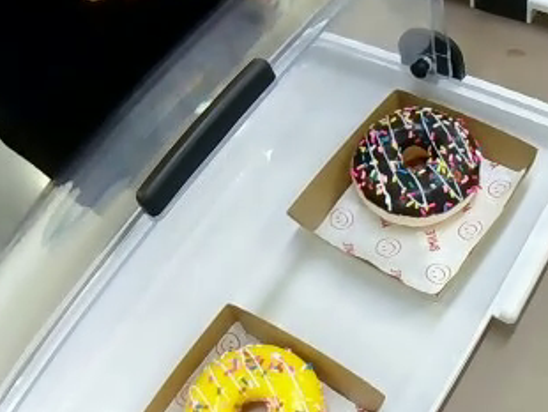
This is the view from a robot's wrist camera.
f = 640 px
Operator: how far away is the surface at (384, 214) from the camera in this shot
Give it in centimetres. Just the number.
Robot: 45.1
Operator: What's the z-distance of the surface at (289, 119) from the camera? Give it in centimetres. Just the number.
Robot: 54.9
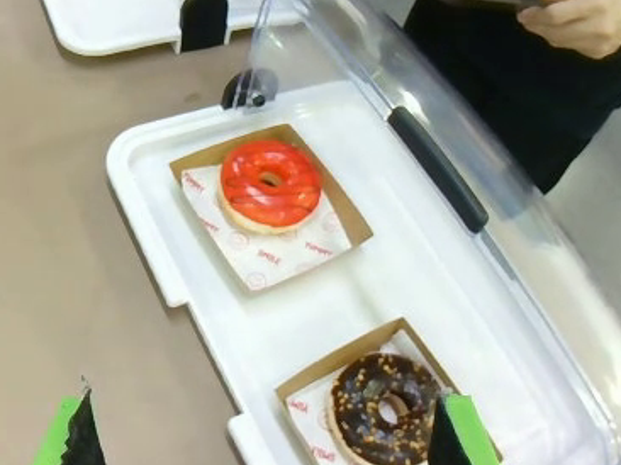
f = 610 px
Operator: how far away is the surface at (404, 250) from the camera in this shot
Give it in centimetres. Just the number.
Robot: 56.4
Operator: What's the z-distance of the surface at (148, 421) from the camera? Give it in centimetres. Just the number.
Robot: 42.7
